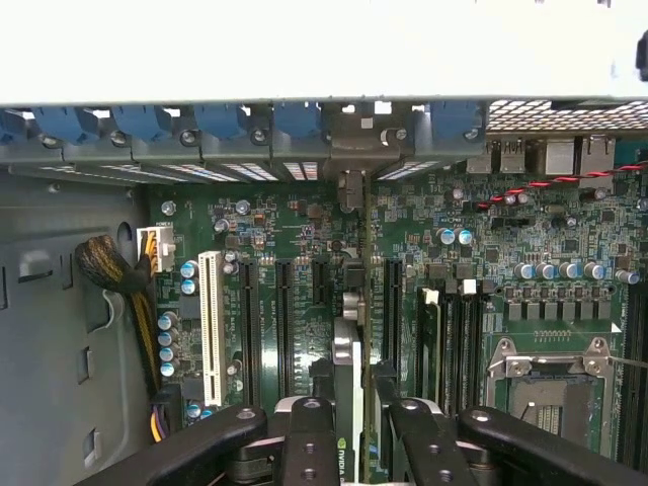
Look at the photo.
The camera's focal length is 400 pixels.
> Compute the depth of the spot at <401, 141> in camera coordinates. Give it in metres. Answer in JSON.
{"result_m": 0.116}
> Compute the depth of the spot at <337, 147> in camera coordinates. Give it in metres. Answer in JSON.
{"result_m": 0.116}
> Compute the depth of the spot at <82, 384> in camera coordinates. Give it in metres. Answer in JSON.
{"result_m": 0.171}
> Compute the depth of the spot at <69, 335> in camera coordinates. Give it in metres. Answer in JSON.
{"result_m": 0.163}
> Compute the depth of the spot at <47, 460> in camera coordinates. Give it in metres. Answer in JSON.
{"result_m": 0.149}
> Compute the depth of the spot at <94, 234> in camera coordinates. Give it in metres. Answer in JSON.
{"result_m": 0.181}
